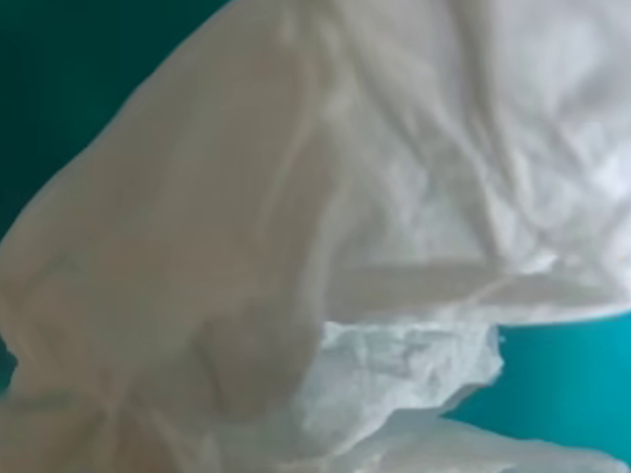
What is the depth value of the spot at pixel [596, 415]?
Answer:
5.8 inches
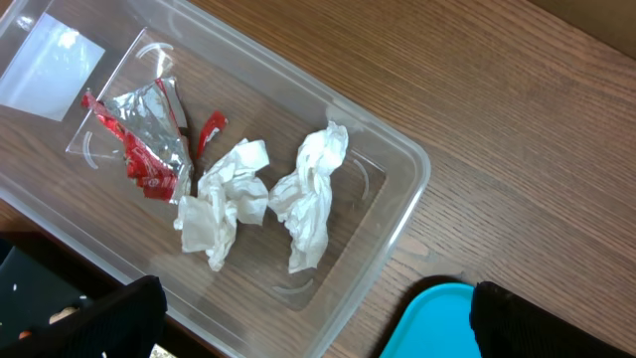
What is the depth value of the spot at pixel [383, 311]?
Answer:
12.0 inches
